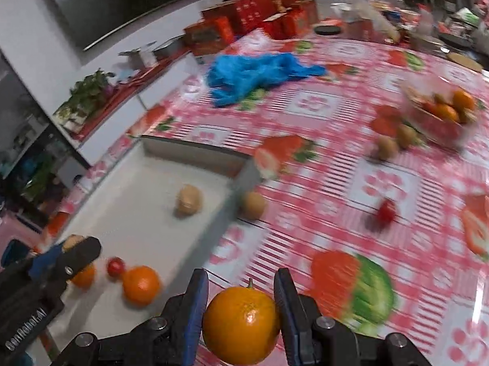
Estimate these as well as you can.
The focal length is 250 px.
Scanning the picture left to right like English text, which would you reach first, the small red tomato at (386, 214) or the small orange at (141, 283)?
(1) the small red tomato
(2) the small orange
2
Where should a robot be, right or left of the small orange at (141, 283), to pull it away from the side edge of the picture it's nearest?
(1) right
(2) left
1
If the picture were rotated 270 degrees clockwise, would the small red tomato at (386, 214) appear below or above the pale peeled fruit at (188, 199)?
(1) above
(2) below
1
